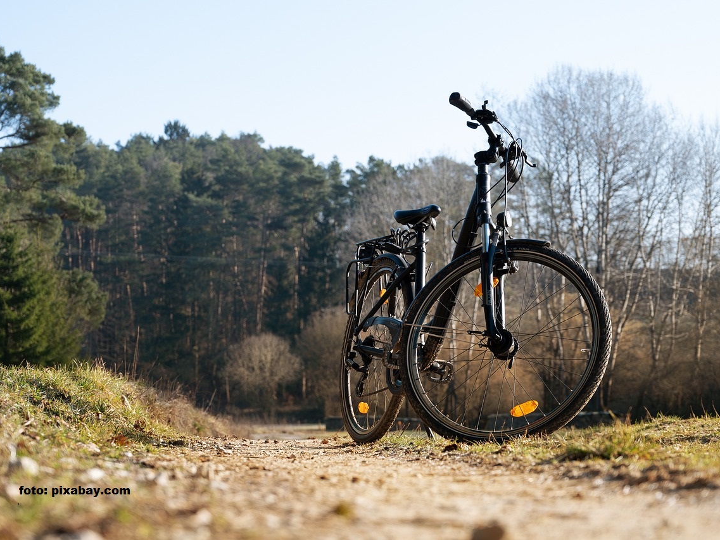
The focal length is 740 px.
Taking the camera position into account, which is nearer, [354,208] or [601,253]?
[601,253]

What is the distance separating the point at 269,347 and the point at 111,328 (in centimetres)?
1544

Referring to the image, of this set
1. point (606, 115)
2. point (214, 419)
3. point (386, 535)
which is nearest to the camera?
point (386, 535)

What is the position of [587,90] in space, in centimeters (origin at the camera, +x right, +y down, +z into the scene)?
(869, -686, 2811)

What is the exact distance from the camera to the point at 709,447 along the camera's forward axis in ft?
12.8

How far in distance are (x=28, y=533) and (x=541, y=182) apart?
28801 mm

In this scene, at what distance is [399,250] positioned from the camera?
5663mm

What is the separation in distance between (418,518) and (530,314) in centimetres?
2869

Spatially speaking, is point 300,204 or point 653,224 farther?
point 300,204

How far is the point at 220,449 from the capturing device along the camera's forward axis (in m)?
4.76

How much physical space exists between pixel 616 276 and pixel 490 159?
26.1m

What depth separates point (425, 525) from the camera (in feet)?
6.33

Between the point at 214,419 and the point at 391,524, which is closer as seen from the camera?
the point at 391,524

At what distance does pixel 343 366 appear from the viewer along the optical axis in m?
6.14

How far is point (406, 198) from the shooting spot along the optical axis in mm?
36745

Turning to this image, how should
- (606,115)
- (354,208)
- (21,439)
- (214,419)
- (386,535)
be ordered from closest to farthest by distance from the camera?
(386,535) → (21,439) → (214,419) → (606,115) → (354,208)

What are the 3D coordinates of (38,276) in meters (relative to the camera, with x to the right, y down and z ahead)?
(-11.19, 0.22, 25.66)

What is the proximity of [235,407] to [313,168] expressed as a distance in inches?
832

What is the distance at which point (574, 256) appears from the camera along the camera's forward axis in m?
29.5

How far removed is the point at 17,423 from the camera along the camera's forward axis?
3.73 meters

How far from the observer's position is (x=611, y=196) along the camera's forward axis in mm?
28308

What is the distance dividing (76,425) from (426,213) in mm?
2752

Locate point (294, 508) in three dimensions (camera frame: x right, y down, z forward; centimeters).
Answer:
(-19, 68, 212)
